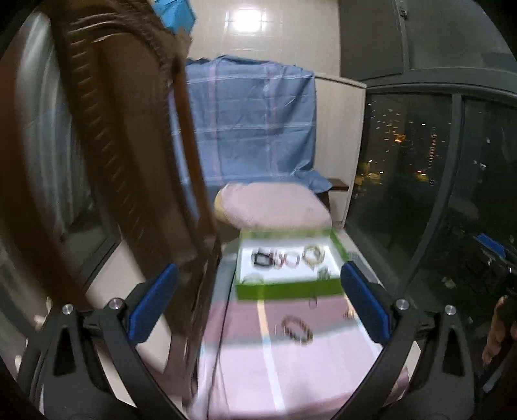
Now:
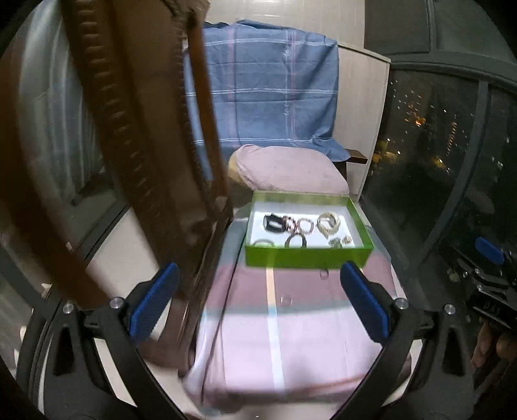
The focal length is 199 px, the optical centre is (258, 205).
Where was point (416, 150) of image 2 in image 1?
[395, 171]
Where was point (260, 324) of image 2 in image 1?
[256, 354]
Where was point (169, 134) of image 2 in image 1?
[160, 186]
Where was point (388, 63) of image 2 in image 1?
[364, 89]
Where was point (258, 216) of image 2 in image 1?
[245, 254]
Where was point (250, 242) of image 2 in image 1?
[240, 279]
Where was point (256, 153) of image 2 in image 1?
[240, 192]
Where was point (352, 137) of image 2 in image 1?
[333, 165]
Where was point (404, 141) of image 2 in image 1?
[386, 160]
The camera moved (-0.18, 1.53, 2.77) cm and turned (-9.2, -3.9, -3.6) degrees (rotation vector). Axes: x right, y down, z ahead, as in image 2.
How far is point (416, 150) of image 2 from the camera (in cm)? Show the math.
In image 1: (395, 171)
Lens distortion: too large to triangulate
Estimated depth ≈ 78.7 cm
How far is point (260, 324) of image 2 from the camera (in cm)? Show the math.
In image 1: (256, 354)
Lens distortion: too large to triangulate
Estimated depth ≈ 30.0 cm
